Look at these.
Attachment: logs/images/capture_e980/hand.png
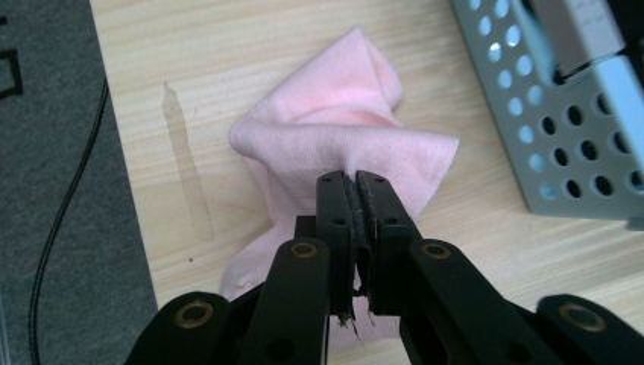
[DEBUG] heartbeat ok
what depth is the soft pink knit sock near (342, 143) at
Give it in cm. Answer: 13.9
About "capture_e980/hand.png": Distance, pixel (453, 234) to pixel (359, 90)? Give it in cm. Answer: 9.4
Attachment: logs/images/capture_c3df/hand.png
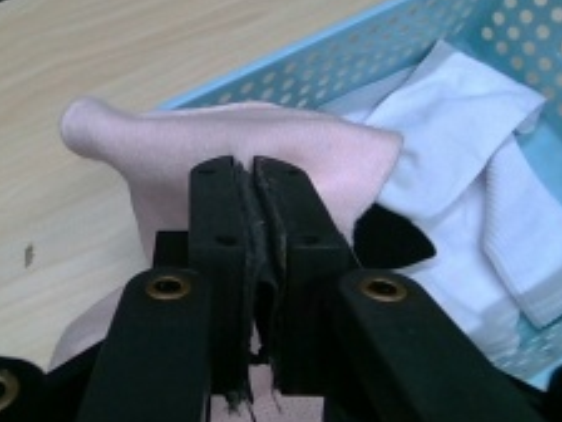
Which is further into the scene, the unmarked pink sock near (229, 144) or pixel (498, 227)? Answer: pixel (498, 227)
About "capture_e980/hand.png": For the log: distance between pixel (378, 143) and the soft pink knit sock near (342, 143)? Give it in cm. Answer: 1.5
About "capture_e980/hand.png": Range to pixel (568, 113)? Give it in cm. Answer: 13.8
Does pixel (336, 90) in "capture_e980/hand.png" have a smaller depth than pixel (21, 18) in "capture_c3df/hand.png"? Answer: yes
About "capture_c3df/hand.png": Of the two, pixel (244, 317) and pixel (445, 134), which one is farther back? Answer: pixel (445, 134)
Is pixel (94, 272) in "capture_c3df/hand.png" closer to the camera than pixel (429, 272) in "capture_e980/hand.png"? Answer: no
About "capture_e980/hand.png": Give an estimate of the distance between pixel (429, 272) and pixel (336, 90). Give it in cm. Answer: 12.7
